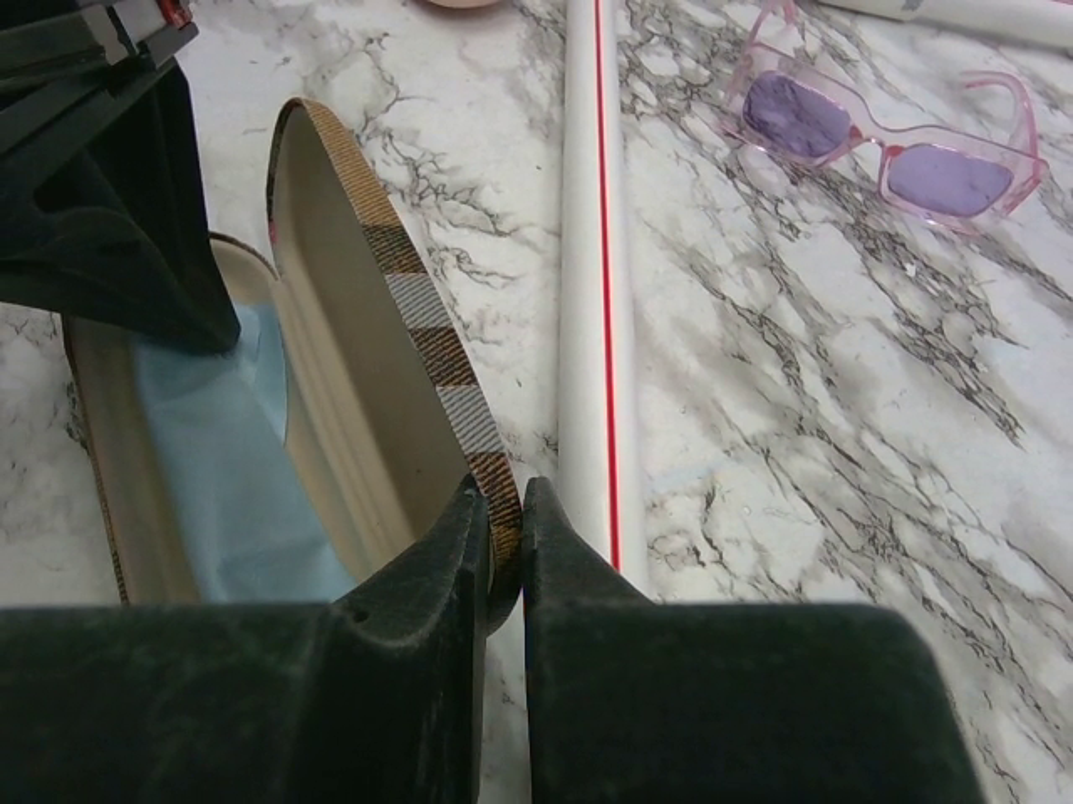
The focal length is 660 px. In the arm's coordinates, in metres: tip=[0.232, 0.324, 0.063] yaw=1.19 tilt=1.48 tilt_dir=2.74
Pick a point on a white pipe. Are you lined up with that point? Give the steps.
White pipe: at (601, 493)
Where the gripper would land, going straight down: (489, 573)
Error right in the picture ≈ 0.026 m
Error up in the picture ≈ 0.014 m
Picture right, in the arm's axes = (cos(yaw), sin(yaw)) = (cos(1.19), sin(1.19)) = (0.372, 0.928)
Picture up, in the arm's axes = (-sin(yaw), cos(yaw)) = (-0.928, 0.372)
Move = error right · picture right + error up · picture up = 0.026 · (0.372, 0.928) + 0.014 · (-0.928, 0.372) = (-0.003, 0.029) m
Goal = tip + move = (0.232, 0.324) + (-0.003, 0.029) = (0.229, 0.353) m
Length of the move = √((-0.003)² + 0.029²) = 0.029 m
Lined up (within 0.02 m)? 0.029 ≥ 0.02, so no
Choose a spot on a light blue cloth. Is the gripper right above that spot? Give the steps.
Light blue cloth: at (259, 548)
Where the gripper would land, going straight down: (489, 573)
Error right in the picture ≈ -0.062 m
Error up in the picture ≈ 0.000 m
Picture right, in the arm's axes = (cos(yaw), sin(yaw)) = (cos(1.19), sin(1.19)) = (0.372, 0.928)
Picture up, in the arm's axes = (-sin(yaw), cos(yaw)) = (-0.928, 0.372)
Move = error right · picture right + error up · picture up = -0.062 · (0.372, 0.928) + 0.000 · (-0.928, 0.372) = (-0.023, -0.058) m
Goal = tip + move = (0.232, 0.324) + (-0.023, -0.058) = (0.209, 0.266) m
Length of the move = √((-0.023)² + (-0.058)²) = 0.062 m
Lined up (within 0.02 m)? 0.062 ≥ 0.02, so no
